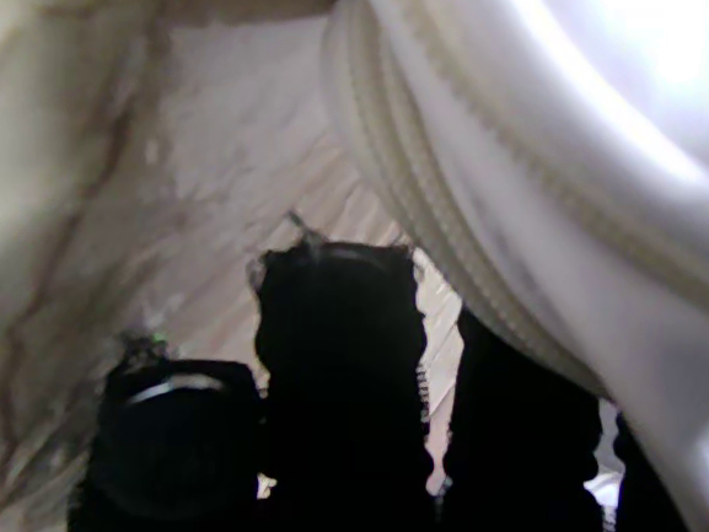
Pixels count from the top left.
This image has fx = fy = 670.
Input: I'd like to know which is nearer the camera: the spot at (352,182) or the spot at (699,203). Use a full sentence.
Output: Of the two, the spot at (352,182) and the spot at (699,203), the one nearest the camera is the spot at (699,203).
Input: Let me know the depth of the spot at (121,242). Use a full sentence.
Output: The spot at (121,242) sits 81 mm from the camera.
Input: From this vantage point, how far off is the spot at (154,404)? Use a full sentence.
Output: The spot at (154,404) sits 91 mm from the camera.
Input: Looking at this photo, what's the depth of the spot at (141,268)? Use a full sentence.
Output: The spot at (141,268) sits 87 mm from the camera.
